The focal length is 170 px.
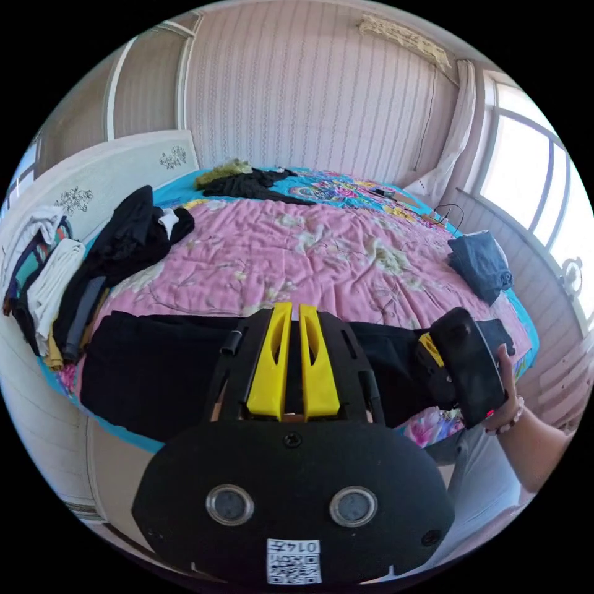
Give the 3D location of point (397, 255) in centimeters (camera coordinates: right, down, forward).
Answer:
(38.2, -18.7, 60.9)

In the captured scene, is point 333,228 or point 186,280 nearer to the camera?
point 186,280

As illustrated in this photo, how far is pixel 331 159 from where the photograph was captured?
5.458ft

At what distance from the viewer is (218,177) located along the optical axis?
1.046m

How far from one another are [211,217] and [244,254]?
35.1 cm

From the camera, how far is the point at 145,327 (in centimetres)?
27.4

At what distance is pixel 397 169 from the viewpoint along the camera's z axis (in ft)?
5.469

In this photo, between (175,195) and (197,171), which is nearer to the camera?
(175,195)

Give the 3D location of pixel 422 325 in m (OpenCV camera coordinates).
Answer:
(0.327, 0.059, 0.396)

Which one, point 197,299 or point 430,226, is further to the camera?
point 430,226

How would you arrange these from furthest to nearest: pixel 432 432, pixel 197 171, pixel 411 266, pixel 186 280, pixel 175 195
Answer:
pixel 197 171 → pixel 175 195 → pixel 411 266 → pixel 186 280 → pixel 432 432

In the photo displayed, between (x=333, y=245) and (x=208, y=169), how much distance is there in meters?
2.101

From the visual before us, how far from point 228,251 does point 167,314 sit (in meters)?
0.265

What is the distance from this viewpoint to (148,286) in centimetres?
37.8

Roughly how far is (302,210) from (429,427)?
912 mm

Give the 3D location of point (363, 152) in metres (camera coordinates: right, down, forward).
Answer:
(0.768, -1.819, 1.561)

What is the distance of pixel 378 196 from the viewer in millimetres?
1210

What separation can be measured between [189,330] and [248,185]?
1.054 m

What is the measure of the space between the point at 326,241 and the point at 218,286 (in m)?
0.407

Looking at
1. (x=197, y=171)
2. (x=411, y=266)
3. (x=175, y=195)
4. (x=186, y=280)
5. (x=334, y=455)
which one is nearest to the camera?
(x=334, y=455)

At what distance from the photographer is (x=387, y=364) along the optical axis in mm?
289

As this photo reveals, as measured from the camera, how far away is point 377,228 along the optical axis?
0.723 meters

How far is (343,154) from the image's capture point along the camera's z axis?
5.280ft
